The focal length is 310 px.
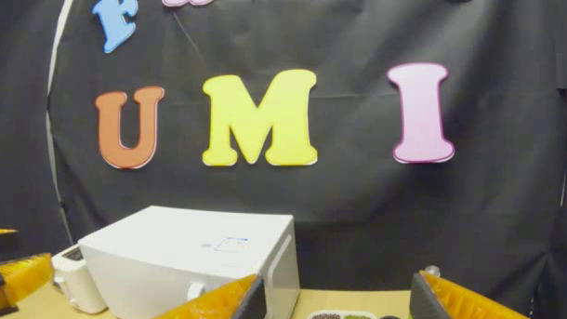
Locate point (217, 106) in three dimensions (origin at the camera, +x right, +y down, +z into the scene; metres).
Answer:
(-0.200, -0.177, 0.857)

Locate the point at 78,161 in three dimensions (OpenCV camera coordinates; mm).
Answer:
(-850, 5, 1003)

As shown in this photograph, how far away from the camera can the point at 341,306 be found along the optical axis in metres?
0.622

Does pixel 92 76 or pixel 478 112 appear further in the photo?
pixel 92 76

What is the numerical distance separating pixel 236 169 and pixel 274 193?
0.447ft

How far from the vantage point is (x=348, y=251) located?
79.6 cm

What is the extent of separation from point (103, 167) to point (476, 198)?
124.6 centimetres

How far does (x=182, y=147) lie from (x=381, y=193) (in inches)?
23.93

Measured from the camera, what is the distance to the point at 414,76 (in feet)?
2.318

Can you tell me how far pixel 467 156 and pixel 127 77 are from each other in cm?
111.5

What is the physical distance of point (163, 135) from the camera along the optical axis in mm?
899

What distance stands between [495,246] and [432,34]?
727 mm

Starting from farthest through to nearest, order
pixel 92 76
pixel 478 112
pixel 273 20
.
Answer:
pixel 92 76, pixel 273 20, pixel 478 112

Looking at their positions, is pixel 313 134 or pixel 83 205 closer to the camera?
pixel 313 134

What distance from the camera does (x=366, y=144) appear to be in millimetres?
762

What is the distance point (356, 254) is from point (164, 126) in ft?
2.412

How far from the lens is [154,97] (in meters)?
0.893

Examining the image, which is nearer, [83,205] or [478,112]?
[478,112]

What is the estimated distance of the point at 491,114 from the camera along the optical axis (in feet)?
2.149

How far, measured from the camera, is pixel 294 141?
822 millimetres

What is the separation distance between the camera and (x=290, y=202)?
82.8 cm

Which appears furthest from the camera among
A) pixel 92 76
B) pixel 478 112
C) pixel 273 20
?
pixel 92 76

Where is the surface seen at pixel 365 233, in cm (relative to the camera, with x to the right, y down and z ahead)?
(22.4, 23.6, 77.9)
